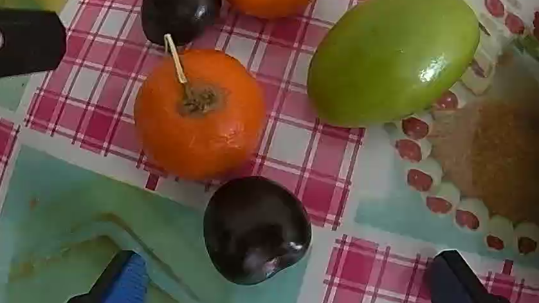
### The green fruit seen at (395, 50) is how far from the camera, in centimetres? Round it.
approx. 10 centimetres

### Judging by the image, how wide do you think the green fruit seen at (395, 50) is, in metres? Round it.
approx. 0.03 metres

